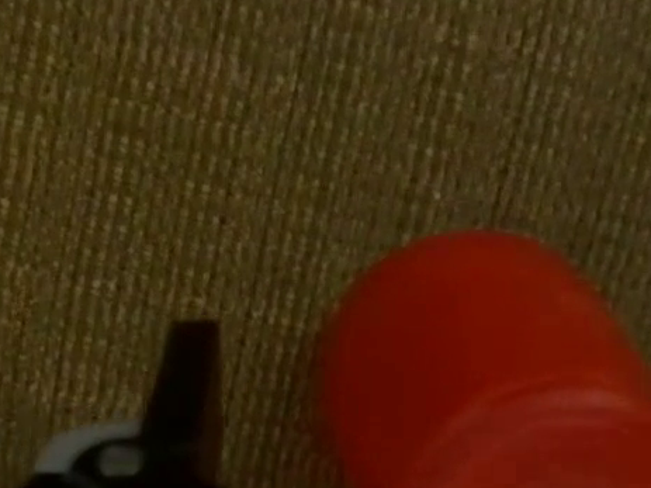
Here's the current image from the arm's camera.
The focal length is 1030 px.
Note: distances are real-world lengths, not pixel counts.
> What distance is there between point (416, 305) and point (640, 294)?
7.1 cm
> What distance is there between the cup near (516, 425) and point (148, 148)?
11.8 cm
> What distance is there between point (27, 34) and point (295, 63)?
6.3 cm
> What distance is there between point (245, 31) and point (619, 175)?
9.7 cm
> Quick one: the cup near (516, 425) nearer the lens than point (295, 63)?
Yes
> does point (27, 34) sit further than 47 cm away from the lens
No
